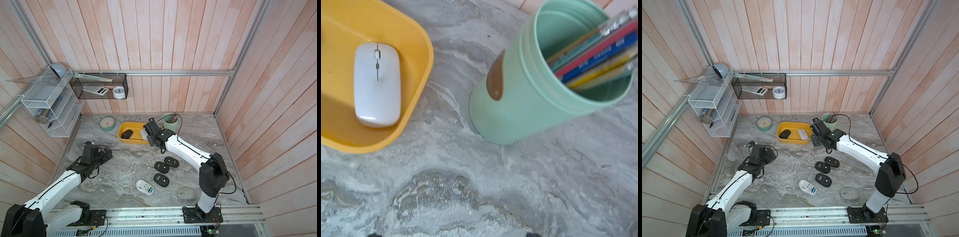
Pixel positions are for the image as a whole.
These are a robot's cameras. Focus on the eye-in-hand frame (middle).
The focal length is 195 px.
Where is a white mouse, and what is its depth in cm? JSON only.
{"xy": [377, 85], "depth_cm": 24.7}
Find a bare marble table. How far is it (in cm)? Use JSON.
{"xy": [459, 191], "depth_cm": 27.6}
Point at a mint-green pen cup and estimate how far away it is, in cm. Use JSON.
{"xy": [519, 106], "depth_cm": 21.4}
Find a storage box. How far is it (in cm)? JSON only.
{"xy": [323, 90], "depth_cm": 25.4}
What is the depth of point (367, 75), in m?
0.25
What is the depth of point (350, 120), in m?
0.26
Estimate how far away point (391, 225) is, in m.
0.24
